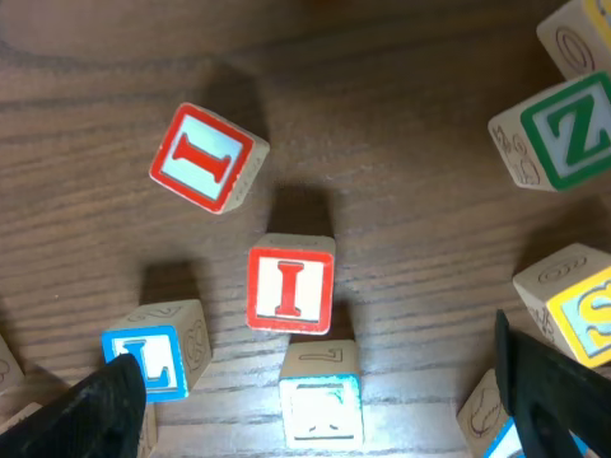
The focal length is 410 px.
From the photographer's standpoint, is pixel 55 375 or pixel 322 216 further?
pixel 55 375

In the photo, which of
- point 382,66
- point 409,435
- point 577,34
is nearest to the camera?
point 577,34

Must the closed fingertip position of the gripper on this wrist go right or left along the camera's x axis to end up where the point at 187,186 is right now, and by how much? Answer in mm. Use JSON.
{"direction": "left", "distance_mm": 42}

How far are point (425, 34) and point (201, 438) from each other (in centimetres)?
20.0

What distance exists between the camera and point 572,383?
0.07m

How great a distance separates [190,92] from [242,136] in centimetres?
4.6

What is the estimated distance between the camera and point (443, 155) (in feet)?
0.54

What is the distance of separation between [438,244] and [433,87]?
0.06 meters

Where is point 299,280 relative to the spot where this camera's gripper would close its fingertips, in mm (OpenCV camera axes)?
(-3, -16, 50)

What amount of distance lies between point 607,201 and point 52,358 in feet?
0.82

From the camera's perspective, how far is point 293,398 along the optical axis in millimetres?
153

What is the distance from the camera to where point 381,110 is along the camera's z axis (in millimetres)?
164

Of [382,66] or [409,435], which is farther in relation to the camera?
[409,435]

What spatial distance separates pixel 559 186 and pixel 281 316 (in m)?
0.10

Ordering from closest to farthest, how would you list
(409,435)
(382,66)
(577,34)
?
(577,34), (382,66), (409,435)

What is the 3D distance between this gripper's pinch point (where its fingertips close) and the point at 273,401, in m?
0.10

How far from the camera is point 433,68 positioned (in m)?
0.16

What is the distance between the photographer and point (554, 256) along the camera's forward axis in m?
0.16

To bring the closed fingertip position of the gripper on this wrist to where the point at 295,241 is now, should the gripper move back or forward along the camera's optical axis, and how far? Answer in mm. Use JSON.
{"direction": "forward", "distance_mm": 64}

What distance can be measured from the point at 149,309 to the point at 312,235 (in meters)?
0.08

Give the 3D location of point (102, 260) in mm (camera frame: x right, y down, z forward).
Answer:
(-90, 14, 183)

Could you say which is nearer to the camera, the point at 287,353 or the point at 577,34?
the point at 577,34

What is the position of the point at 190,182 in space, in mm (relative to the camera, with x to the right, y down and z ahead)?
(-40, -16, 144)

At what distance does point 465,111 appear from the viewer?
161mm

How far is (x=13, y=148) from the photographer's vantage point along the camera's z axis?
0.18 m

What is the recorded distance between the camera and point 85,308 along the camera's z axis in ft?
0.61

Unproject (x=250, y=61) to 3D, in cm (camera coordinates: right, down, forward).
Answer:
(-2.2, -6.7, 16.5)
